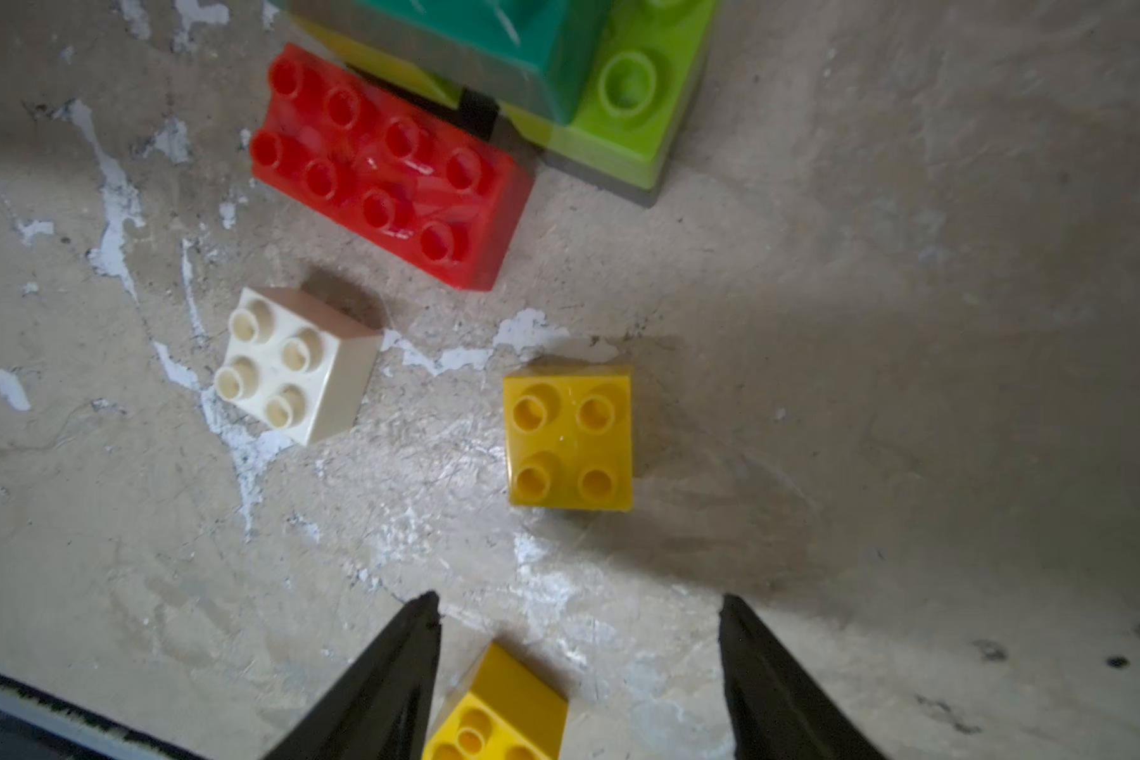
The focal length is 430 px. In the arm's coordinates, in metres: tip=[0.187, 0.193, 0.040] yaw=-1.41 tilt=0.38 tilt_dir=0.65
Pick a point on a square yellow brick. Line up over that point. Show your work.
Square yellow brick: at (571, 407)
Where the gripper would land: (593, 542)
Error right in the picture ≈ -0.003 m
Error up in the picture ≈ 0.042 m
Picture right, in the arm's axes = (cos(yaw), sin(yaw)) = (cos(-1.41), sin(-1.41)) = (0.160, -0.987)
Picture up, in the arm's axes = (-sin(yaw), cos(yaw)) = (0.987, 0.160)
Move = error right * picture right + error up * picture up = -0.003 * (0.160, -0.987) + 0.042 * (0.987, 0.160) = (0.041, 0.010) m
New position = tip + move = (0.187, 0.193) + (0.041, 0.010) = (0.228, 0.203) m
Length of the move = sqrt(0.041^2 + 0.010^2) = 0.042 m
Already lined up (within 0.02 m)? 0.042 >= 0.02, so no
